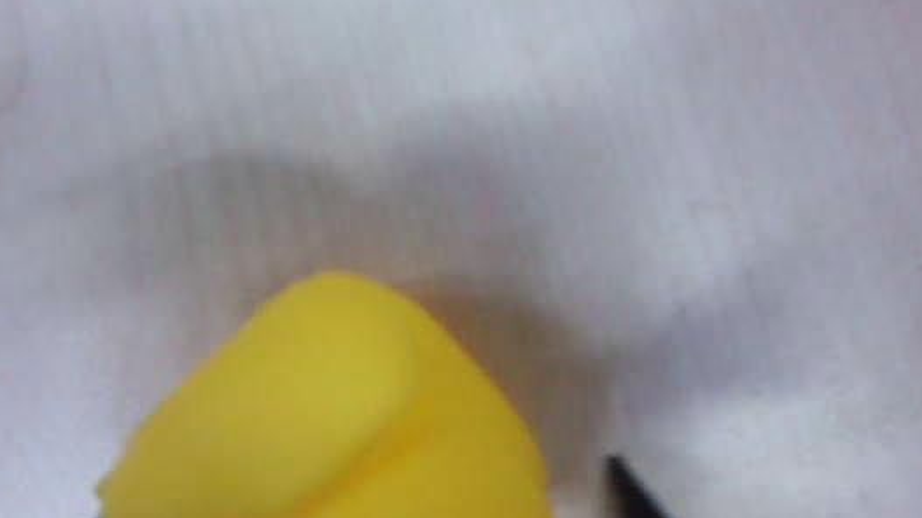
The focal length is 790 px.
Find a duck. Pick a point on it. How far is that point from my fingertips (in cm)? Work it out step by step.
Where the fingertips would meet: pixel (397, 470), depth ≈ 9.6 cm
Duck: pixel (359, 441), depth ≈ 7.8 cm
Ahead = object depth - fingertip depth = 7.8 - 9.6 = -1.8 cm
Right of the fingertips ≈ -0.2 cm
Down from the fingertips ≈ -0.9 cm
Distance = √(ahead² + right² + down²) = √((-1.8)² + (-0.2)² + (-0.9)²) = 2.0 cm
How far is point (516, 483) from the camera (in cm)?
8.5
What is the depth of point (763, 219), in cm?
10.5
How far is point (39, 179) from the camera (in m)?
0.107
